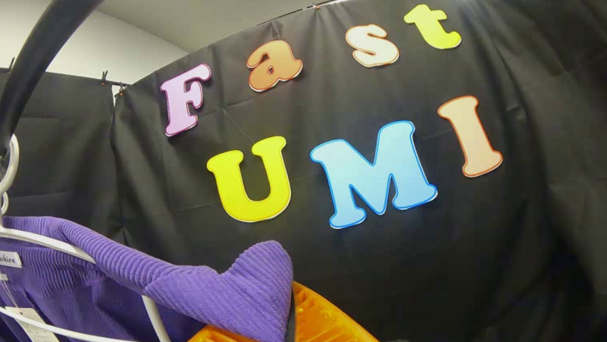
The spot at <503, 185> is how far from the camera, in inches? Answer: 25.1 inches.
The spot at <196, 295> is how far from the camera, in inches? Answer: 4.0 inches.
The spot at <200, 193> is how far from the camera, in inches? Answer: 37.8 inches.
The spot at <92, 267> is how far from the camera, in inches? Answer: 4.7 inches.
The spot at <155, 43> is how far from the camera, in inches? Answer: 84.5 inches.
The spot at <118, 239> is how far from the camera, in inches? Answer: 38.6 inches.
